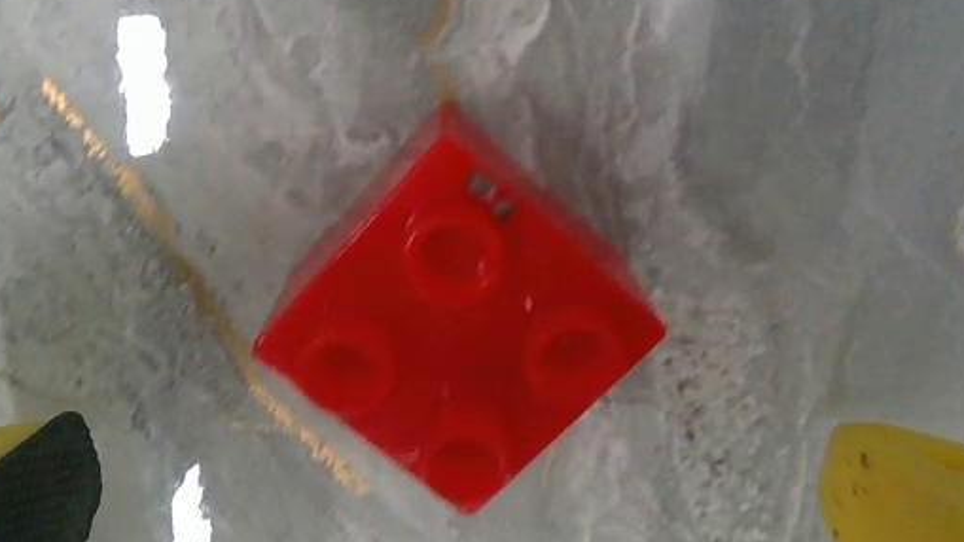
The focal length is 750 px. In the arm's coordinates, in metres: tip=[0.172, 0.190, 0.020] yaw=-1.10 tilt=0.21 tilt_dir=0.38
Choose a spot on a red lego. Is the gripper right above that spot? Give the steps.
Red lego: pixel (457, 317)
Going straight down, the gripper lands at: (449, 464)
Gap right in the image: about 0.001 m
Gap up in the image: about 0.025 m
Image right, in the arm's axes = (cos(yaw), sin(yaw)) = (cos(-1.10), sin(-1.10)) = (0.454, -0.891)
Image up, in the arm's axes = (-sin(yaw), cos(yaw)) = (0.891, 0.454)
Move = gap right * image right + gap up * image up = 0.001 * (0.454, -0.891) + 0.025 * (0.891, 0.454) = (0.023, 0.010) m
Goal = tip + move = (0.172, 0.190) + (0.023, 0.010) = (0.195, 0.200) m
Length of the move = sqrt(0.023^2 + 0.010^2) = 0.025 m
Lined up (within 0.02 m)? 0.025 >= 0.02, so no
